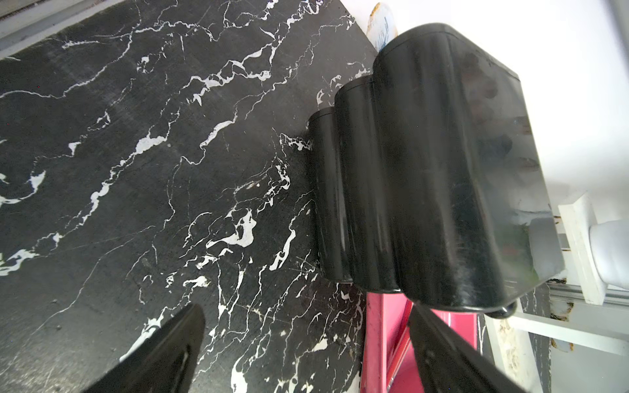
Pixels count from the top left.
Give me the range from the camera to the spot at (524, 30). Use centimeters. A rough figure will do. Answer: 34 centimeters
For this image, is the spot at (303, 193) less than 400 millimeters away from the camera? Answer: Yes
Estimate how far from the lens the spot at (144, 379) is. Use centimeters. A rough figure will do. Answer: 6 centimeters
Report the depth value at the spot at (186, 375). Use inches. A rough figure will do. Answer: 3 inches
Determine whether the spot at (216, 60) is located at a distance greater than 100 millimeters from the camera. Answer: Yes
